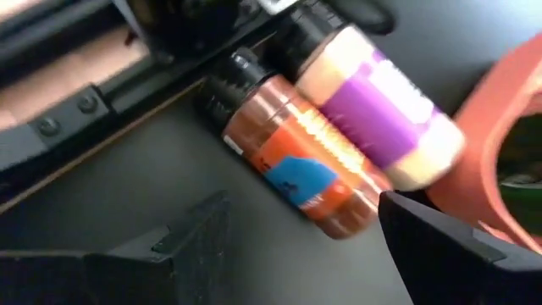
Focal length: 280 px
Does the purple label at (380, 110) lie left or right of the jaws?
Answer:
right
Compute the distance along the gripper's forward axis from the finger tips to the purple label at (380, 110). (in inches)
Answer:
1.9
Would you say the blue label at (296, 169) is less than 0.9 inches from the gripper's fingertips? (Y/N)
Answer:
N
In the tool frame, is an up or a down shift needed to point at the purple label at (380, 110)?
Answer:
up
